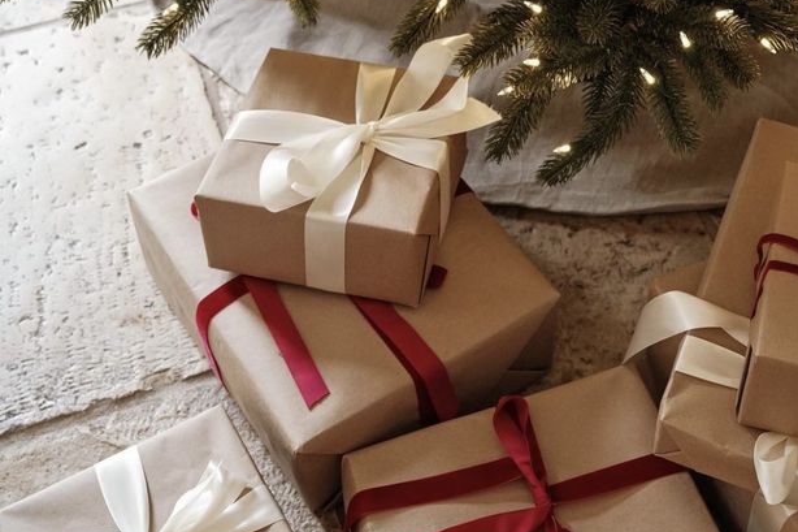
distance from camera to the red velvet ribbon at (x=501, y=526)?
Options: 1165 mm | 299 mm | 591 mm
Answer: 1165 mm
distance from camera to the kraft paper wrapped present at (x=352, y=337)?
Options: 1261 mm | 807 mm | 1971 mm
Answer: 1261 mm
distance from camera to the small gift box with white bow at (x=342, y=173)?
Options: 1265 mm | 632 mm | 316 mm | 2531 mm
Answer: 1265 mm
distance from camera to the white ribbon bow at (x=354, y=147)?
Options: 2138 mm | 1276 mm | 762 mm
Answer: 1276 mm
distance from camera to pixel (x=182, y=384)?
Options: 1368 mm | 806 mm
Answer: 1368 mm
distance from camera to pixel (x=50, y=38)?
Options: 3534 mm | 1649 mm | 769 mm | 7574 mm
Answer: 1649 mm
